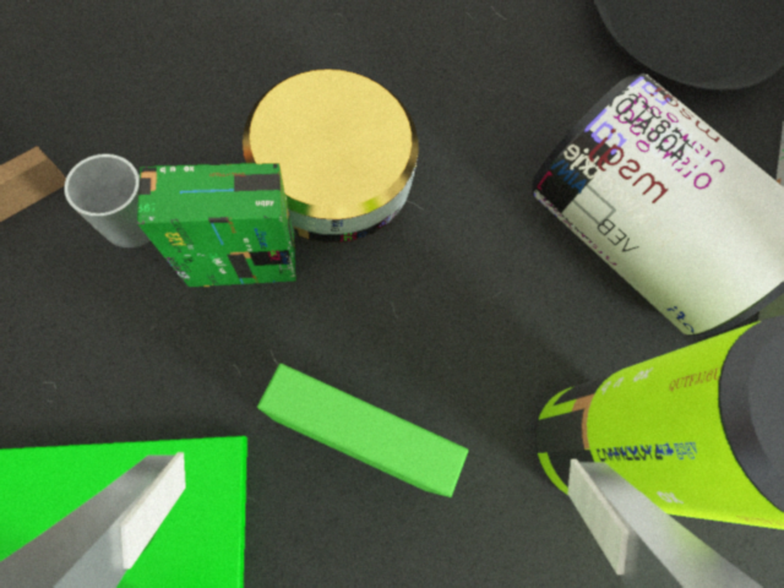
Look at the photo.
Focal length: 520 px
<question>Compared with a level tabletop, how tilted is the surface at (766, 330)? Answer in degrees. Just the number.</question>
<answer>45</answer>
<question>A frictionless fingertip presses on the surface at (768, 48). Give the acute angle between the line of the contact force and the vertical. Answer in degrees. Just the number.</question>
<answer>37</answer>
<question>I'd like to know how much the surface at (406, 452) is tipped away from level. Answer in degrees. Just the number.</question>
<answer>0</answer>
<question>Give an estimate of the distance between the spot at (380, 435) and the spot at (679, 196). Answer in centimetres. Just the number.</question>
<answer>15.7</answer>
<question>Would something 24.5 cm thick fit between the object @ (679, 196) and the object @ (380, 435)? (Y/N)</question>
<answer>N</answer>
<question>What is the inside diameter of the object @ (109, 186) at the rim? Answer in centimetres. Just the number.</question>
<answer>2.8</answer>
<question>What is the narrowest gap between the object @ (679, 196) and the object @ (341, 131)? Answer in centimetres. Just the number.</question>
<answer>5.9</answer>
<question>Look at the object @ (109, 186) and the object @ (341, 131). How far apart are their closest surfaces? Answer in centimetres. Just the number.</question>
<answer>4.7</answer>
